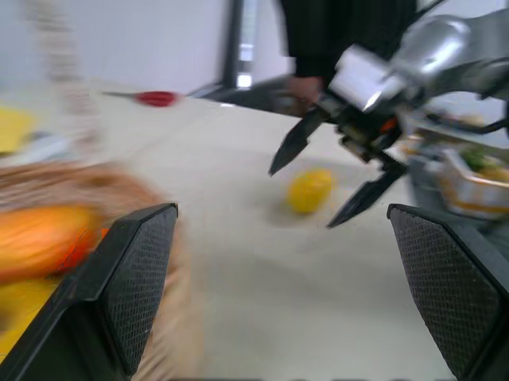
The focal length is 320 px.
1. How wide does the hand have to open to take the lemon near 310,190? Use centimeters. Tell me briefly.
Roughly 4.1 cm.
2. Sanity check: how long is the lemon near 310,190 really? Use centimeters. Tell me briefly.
Around 6.5 cm, longest side.
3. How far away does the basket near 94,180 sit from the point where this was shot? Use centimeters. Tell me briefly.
Close to 22.2 cm.
